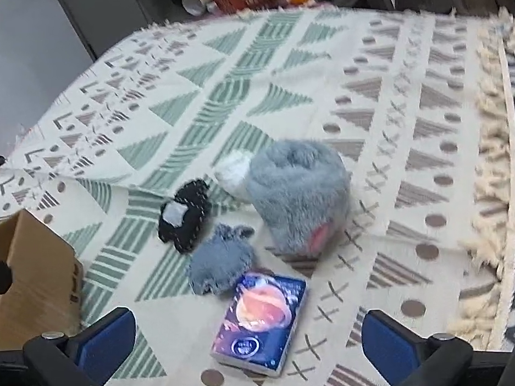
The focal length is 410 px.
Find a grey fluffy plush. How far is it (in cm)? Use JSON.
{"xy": [218, 263], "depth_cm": 32.5}
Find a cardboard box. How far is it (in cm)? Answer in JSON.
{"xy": [41, 299], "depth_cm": 31.0}
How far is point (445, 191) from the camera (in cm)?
32.1
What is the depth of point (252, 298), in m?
0.296
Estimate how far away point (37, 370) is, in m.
0.072
